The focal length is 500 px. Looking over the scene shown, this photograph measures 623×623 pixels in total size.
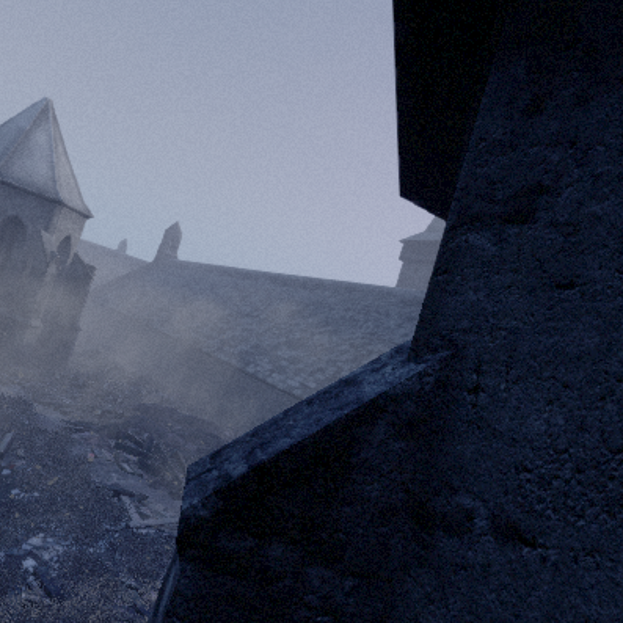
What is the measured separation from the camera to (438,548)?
244 cm

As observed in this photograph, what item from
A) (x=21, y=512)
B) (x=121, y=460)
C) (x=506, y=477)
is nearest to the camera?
(x=506, y=477)

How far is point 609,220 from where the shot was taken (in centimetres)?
227

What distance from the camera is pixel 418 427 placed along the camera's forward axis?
2593mm

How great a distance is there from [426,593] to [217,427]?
1882 centimetres

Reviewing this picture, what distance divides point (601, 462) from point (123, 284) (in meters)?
49.5

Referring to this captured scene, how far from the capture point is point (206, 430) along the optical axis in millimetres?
18655

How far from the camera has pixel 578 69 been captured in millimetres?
2567

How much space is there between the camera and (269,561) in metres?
2.39

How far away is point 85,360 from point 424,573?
29.3 m

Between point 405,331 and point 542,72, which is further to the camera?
point 405,331

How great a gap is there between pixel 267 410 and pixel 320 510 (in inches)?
771

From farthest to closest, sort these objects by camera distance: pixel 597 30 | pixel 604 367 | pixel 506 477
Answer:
1. pixel 597 30
2. pixel 506 477
3. pixel 604 367

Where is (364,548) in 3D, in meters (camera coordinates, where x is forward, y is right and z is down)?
(2.52, 0.24, 1.15)

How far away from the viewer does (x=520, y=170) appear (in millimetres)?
2656

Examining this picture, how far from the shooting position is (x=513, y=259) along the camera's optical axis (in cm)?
255

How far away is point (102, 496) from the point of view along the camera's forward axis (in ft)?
35.8

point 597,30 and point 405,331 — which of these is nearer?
point 597,30

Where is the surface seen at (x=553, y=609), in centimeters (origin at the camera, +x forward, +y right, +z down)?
(205, 89, 112)

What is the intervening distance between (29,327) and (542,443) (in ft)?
69.7

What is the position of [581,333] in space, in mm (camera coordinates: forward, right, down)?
(2234, 1106, 87)

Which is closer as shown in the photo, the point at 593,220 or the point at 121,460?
the point at 593,220

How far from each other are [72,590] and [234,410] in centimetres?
1572
